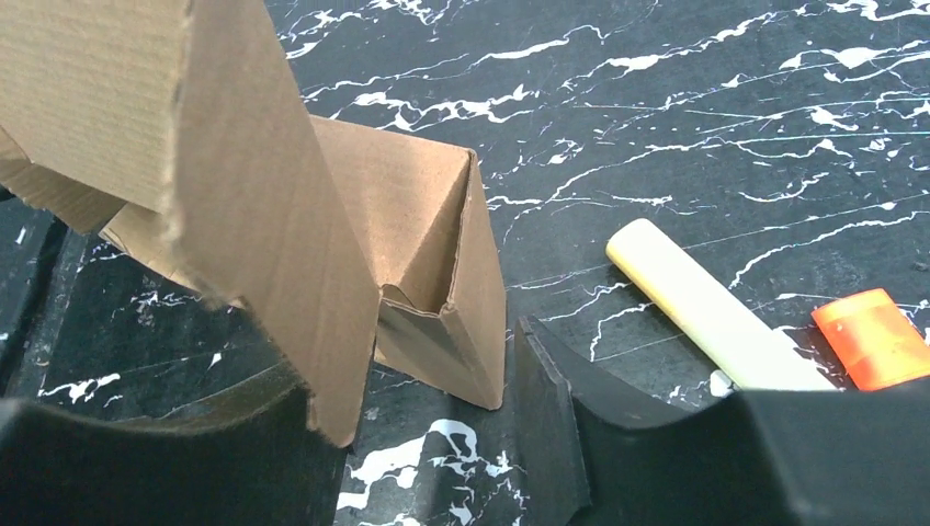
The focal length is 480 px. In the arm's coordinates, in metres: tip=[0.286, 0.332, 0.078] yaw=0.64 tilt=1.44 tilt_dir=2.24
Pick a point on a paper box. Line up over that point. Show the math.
Paper box: at (312, 216)
Where the gripper would land: (440, 324)
Gap right in the picture ≈ -0.006 m
Gap up in the picture ≈ -0.016 m (measured parallel to the ground, though from here the point appears above the landing spot)
Picture right, in the arm's axes = (cos(yaw), sin(yaw)) = (cos(0.64), sin(0.64)) = (0.802, 0.597)
Picture up, in the arm's axes = (-sin(yaw), cos(yaw)) = (-0.597, 0.802)
Move = gap right × picture right + gap up × picture up = -0.006 × (0.802, 0.597) + (-0.016) × (-0.597, 0.802) = (0.005, -0.016) m
Goal = tip + move = (0.286, 0.332) + (0.005, -0.016) = (0.291, 0.316) m
Distance to move = √(0.005² + (-0.016)²) = 0.017 m
Lined up already (within 0.02 m)? 0.017 < 0.02, so yes
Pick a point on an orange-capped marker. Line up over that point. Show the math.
Orange-capped marker: at (876, 342)
Where the gripper would land: (440, 324)
Gap right in the picture ≈ 0.147 m
Gap up in the picture ≈ 0.000 m
Picture right, in the arm's axes = (cos(yaw), sin(yaw)) = (cos(0.64), sin(0.64)) = (0.802, 0.597)
Picture up, in the arm's axes = (-sin(yaw), cos(yaw)) = (-0.597, 0.802)
Move = gap right × picture right + gap up × picture up = 0.147 × (0.802, 0.597) + 0.000 × (-0.597, 0.802) = (0.118, 0.088) m
Goal = tip + move = (0.286, 0.332) + (0.118, 0.088) = (0.404, 0.420) m
Distance to move = √(0.118² + 0.088²) = 0.147 m
Lined up already (within 0.02 m)? 0.147 ≥ 0.02, so no
